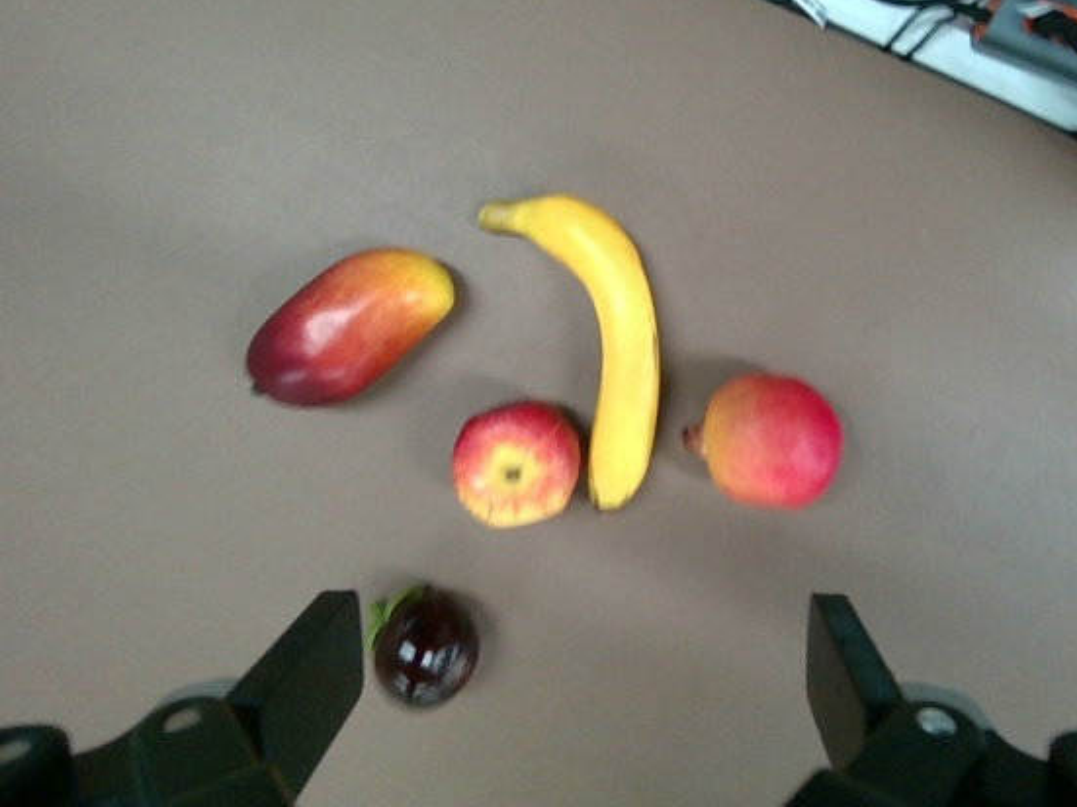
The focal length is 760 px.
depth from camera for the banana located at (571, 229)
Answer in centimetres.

The depth is 42.3 centimetres.

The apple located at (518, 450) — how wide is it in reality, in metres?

Just about 0.067 metres.

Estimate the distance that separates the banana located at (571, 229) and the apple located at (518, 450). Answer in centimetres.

Just about 12.5 centimetres.

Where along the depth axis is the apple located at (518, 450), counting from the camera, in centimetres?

I'd estimate 39.7 centimetres.

